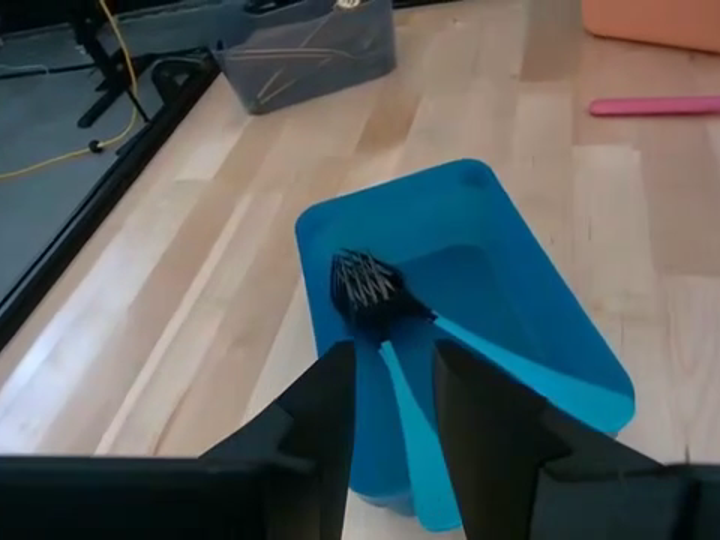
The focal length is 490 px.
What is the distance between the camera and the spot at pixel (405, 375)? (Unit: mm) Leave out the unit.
286
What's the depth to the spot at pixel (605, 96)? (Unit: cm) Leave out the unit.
43.0
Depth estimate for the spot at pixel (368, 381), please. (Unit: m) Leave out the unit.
0.287
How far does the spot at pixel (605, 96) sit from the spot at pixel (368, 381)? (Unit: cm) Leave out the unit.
33.5
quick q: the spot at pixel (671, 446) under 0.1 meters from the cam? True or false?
False.
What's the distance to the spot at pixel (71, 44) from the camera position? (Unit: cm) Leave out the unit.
364.3
